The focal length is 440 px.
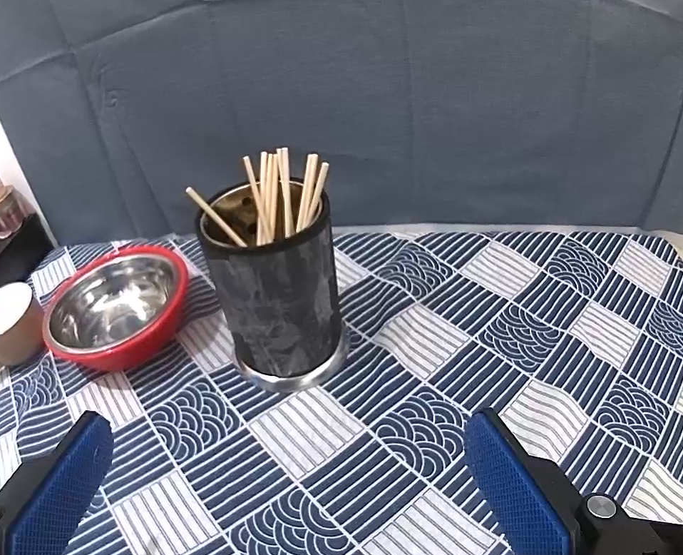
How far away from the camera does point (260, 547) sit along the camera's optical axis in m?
0.284

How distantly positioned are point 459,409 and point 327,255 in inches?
7.07

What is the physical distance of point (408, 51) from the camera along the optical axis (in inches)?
16.51

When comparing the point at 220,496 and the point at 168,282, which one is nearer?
the point at 220,496

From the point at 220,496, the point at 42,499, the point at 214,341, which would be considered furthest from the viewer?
the point at 214,341

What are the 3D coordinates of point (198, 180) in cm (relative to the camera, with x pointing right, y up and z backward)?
(-18.4, 12.9, -54.3)

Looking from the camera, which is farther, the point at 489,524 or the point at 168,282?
the point at 168,282

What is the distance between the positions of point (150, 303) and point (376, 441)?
0.973ft

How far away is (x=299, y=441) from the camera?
35.7 centimetres

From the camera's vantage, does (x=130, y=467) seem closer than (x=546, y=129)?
Yes

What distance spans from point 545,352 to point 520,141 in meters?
0.242

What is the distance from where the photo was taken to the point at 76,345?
416 mm

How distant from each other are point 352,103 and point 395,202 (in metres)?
0.140

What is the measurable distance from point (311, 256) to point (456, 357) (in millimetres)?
186

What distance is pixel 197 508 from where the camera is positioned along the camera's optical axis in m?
0.309

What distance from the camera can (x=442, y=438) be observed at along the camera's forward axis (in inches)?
13.78

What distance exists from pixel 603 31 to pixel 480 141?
0.210m

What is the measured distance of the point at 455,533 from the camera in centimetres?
28.4

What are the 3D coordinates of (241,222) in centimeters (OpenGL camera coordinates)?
(-8.9, 5.0, -38.4)

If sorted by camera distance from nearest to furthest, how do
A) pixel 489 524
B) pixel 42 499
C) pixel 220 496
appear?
pixel 42 499, pixel 489 524, pixel 220 496

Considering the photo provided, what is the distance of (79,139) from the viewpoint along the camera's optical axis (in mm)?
504

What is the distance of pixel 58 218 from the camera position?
1.966 feet

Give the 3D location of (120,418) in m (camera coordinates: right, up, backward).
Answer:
(-0.214, -0.139, -0.377)
